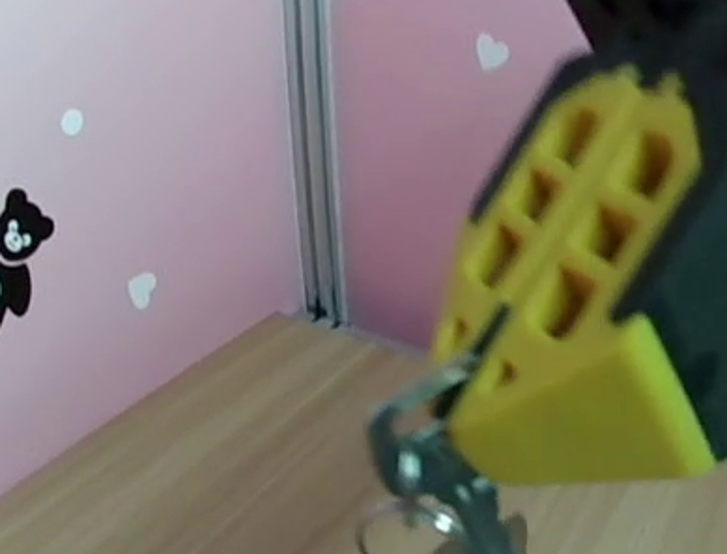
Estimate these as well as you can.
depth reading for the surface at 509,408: 11 centimetres
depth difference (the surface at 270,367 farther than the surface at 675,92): 71 centimetres
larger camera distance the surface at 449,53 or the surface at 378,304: the surface at 378,304
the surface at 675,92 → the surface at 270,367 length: 73 centimetres
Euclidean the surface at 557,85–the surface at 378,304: 81 centimetres
